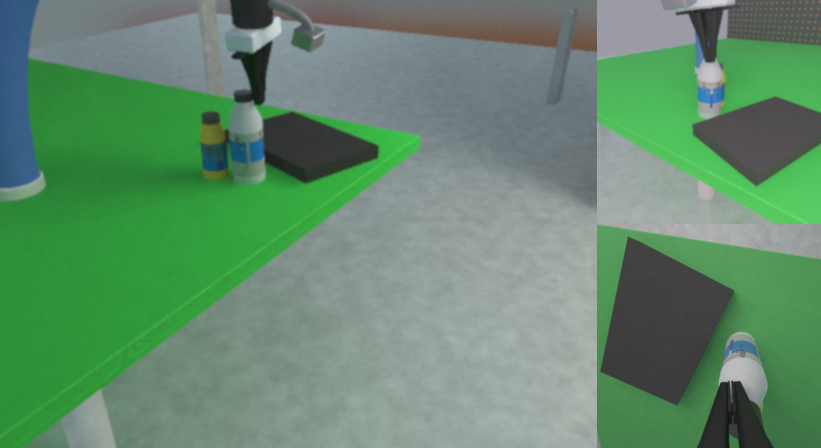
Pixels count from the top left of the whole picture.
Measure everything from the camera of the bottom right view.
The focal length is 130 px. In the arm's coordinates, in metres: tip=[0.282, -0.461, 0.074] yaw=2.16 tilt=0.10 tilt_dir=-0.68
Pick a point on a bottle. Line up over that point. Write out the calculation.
Bottle: at (744, 371)
Where the gripper would land: (731, 371)
Offset right in the image ~ 0.013 m
Offset up in the image ~ 0.001 m
Image right, in the arm's axes = (cos(yaw), sin(yaw)) = (cos(2.16), sin(2.16)) = (-0.556, 0.831)
Image up, in the arm's axes = (-sin(yaw), cos(yaw)) = (-0.831, -0.556)
Move = offset right * image right + offset up * image up = 0.013 * (-0.556, 0.831) + 0.001 * (-0.831, -0.556) = (-0.008, 0.010) m
Target = tip + move = (0.282, -0.461) + (-0.008, 0.010) = (0.274, -0.451) m
Length of the move = sqrt((-0.008)**2 + 0.010**2) = 0.013 m
Lined up before the move (within 0.02 m)? 0.013 < 0.02, so yes
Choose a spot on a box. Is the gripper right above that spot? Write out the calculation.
Box: at (661, 322)
Where the gripper would land: (731, 371)
Offset right in the image ~ -0.121 m
Offset up in the image ~ 0.034 m
Image right, in the arm's axes = (cos(yaw), sin(yaw)) = (cos(2.16), sin(2.16)) = (-0.556, 0.831)
Image up, in the arm's axes = (-sin(yaw), cos(yaw)) = (-0.831, -0.556)
Move = offset right * image right + offset up * image up = -0.121 * (-0.556, 0.831) + 0.034 * (-0.831, -0.556) = (0.039, -0.119) m
Target = tip + move = (0.282, -0.461) + (0.039, -0.119) = (0.321, -0.580) m
Length of the move = sqrt(0.039**2 + (-0.119)**2) = 0.125 m
Lined up (within 0.02 m)? 0.125 >= 0.02, so no
